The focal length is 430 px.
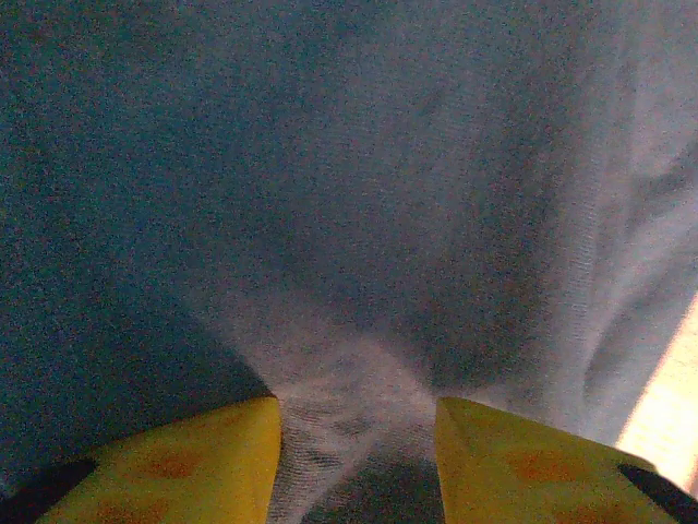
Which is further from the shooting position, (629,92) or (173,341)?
(629,92)

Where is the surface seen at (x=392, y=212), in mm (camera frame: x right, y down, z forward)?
(9, -11, 94)

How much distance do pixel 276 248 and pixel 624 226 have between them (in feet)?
0.40

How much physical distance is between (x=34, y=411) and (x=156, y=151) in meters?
0.05

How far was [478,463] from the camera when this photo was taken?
0.06m

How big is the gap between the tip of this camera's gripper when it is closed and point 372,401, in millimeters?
13

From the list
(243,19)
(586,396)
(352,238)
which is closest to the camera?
(243,19)

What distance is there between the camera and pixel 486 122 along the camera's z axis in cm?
10.0

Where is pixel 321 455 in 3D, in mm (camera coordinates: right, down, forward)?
(-7, 47, 103)

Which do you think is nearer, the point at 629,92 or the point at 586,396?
the point at 629,92

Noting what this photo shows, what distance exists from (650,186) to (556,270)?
2.20 inches

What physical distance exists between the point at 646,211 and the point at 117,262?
159mm

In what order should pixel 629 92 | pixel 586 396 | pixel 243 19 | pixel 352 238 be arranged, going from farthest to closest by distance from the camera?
pixel 586 396 → pixel 629 92 → pixel 352 238 → pixel 243 19

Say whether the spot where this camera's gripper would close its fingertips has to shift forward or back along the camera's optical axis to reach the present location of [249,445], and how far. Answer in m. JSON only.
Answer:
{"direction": "back", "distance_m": 0.022}

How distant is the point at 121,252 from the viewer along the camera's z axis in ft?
0.23

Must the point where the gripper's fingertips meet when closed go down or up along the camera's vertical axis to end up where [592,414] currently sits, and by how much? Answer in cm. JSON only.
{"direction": "down", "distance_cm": 2.3}

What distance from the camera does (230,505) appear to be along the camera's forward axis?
2.43 inches

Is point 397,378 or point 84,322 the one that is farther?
point 397,378

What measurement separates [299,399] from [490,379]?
0.06 m

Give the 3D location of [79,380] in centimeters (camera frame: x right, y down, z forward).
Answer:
(-4.5, 2.0, 7.0)

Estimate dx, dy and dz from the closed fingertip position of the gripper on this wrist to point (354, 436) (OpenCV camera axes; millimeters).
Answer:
(0, 10, 14)

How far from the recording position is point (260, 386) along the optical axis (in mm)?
89

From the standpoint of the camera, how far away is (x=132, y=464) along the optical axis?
6.3 cm

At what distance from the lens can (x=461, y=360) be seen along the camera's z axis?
114mm

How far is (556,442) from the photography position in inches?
2.71

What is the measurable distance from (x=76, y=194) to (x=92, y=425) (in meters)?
0.04

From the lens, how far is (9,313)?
6.2cm
